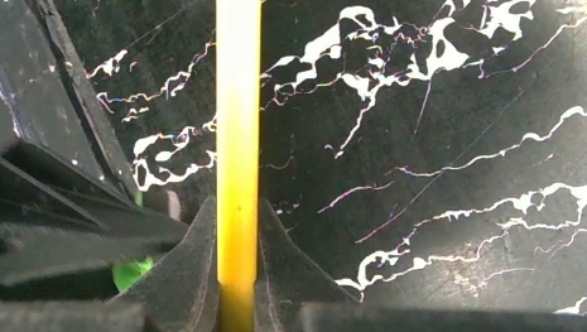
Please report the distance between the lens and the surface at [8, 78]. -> 44.1 cm.
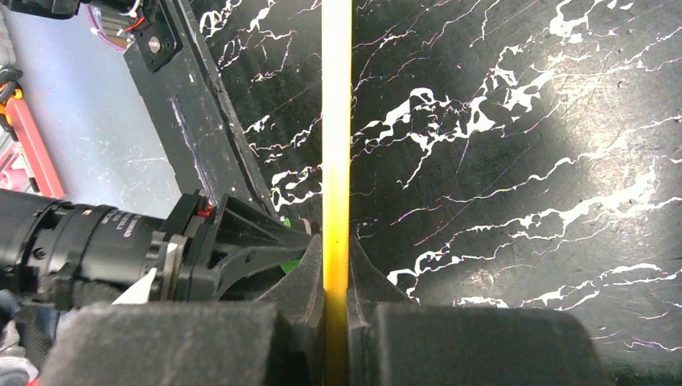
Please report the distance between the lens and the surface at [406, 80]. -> 30.5 cm.
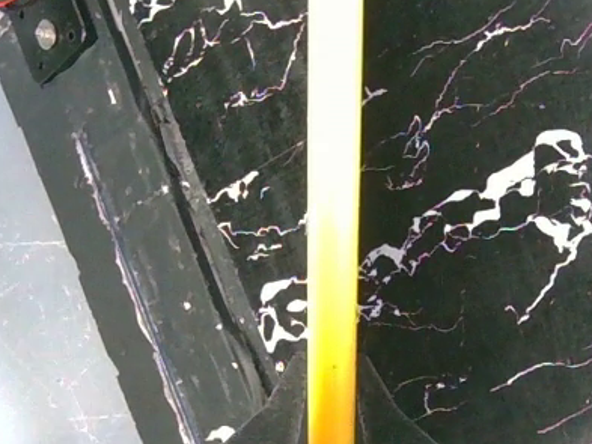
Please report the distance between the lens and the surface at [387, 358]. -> 34.8 cm.
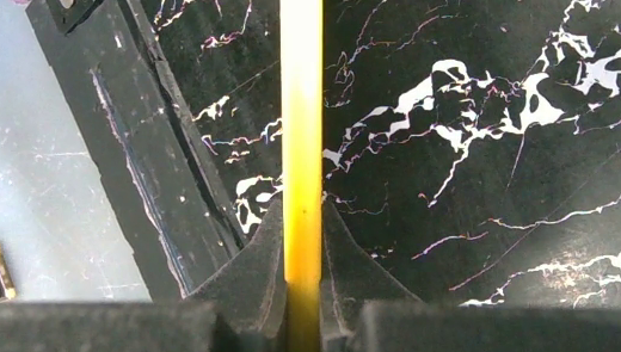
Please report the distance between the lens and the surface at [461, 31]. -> 28.6 cm.
